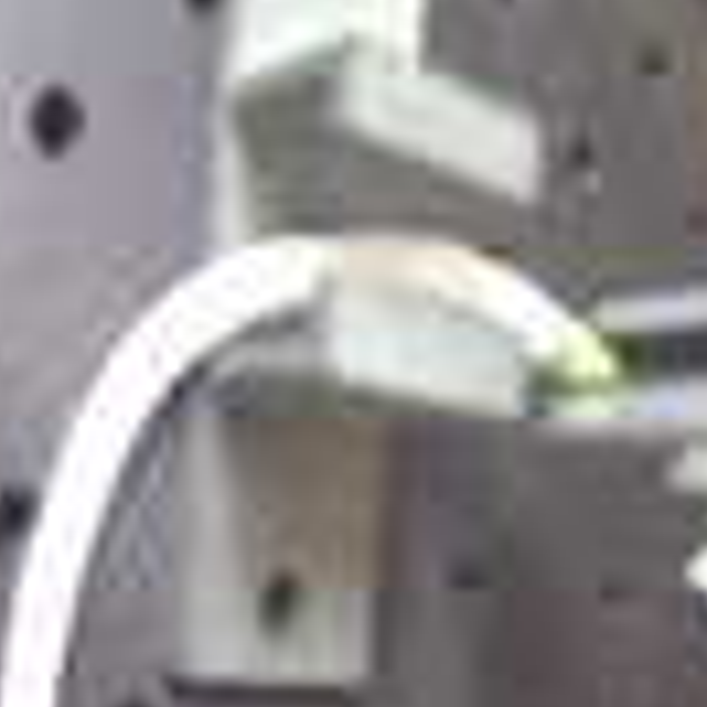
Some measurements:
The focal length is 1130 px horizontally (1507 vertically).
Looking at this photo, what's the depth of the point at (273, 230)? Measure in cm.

It's 14.0 cm away.

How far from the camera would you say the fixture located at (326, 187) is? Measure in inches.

Roughly 5.4 in from the viewpoint.

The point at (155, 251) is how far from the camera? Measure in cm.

It's roughly 13.3 cm from the lens.

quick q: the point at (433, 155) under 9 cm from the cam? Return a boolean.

False

